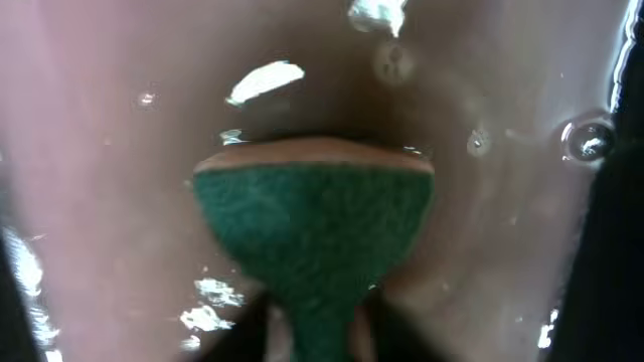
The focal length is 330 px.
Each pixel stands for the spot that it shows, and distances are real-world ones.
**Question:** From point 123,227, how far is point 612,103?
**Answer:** roughly 5.5 inches

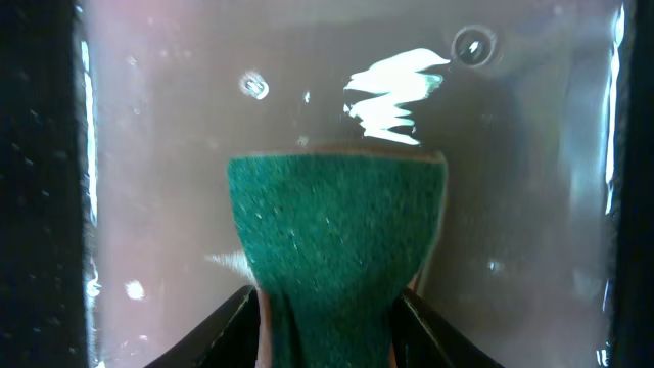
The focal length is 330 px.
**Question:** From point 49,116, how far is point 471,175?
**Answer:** roughly 5.3 inches

